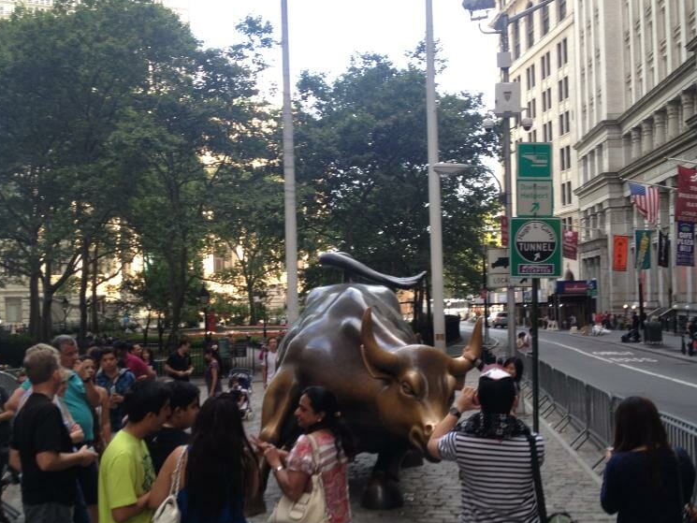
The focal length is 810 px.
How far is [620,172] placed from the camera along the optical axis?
204 feet

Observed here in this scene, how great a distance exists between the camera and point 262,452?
447 cm

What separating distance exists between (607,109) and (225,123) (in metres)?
42.6

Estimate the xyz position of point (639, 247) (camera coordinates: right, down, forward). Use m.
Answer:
(15.39, -0.74, 42.87)

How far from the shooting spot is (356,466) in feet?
37.2

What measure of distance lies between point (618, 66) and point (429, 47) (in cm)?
4991

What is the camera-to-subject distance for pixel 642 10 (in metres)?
57.3

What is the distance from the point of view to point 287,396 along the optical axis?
857cm

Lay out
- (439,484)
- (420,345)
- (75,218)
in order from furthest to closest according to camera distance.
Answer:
1. (75,218)
2. (439,484)
3. (420,345)

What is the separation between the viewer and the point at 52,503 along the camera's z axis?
5.45m

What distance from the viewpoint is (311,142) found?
32.9 metres

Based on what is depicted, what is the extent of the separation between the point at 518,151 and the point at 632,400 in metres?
6.25

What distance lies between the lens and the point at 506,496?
410 cm

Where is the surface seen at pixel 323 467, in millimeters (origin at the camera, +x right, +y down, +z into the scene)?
(-139, 1129, 4420)

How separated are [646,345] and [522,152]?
3419 cm

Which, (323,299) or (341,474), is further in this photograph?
(323,299)

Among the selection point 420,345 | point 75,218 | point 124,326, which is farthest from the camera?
point 124,326

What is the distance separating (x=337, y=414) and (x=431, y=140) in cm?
1560

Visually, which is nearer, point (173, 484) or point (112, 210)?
point (173, 484)

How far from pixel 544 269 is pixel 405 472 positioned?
343cm

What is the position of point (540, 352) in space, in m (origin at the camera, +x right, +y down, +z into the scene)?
(9.06, 4.29, 38.16)

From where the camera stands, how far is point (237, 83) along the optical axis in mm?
30629

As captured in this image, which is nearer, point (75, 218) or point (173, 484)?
point (173, 484)
